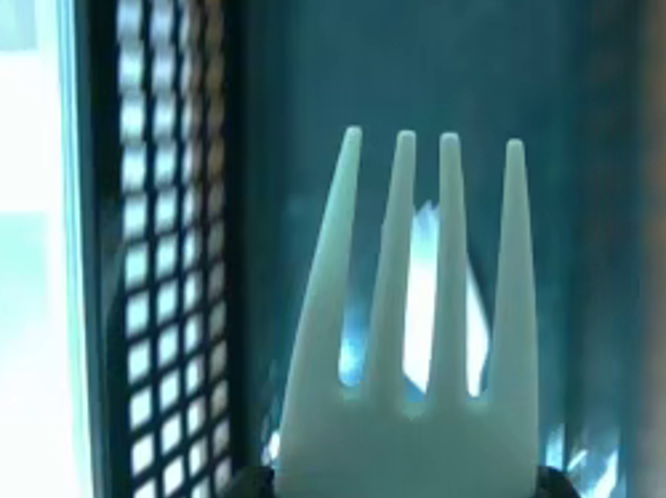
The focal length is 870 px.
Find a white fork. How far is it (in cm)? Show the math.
Position in the image: (406, 472)
Opposite edges: (285, 409), (535, 429)
Apparent size = √((535 − 285)² + (429 − 409)²) = 251 px
Actual size ≈ 2.5 cm
Depth = focal length × actual size / apparent size = 870 × 2.5 / 251 = 8.7 cm
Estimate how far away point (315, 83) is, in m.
0.266
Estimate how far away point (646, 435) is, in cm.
26.3
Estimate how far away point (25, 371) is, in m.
0.298
